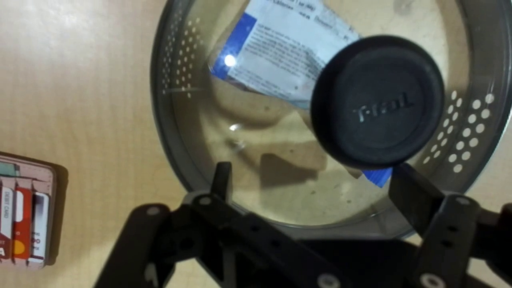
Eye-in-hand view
(1) Once the picture is given a quarter turn to the left, is the pink wallet positioned lower or higher than the lid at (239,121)?
Solution: Lower.
(2) In a depth visualization where nearer surfaces are drawn brighter, which would appear brighter, the lid or the round black knob?
Solution: The round black knob.
(3) If the picture were gradually cropped from its left side, which of the lid or the round black knob would survive longer?
Solution: The round black knob.
(4) To get the round black knob sharp after focusing on the pink wallet, would the focus have to move closer in?
Solution: Yes.
(5) Would 'it's to the left of the round black knob' be a correct hint for locating the pink wallet in this photo?
Solution: Yes.
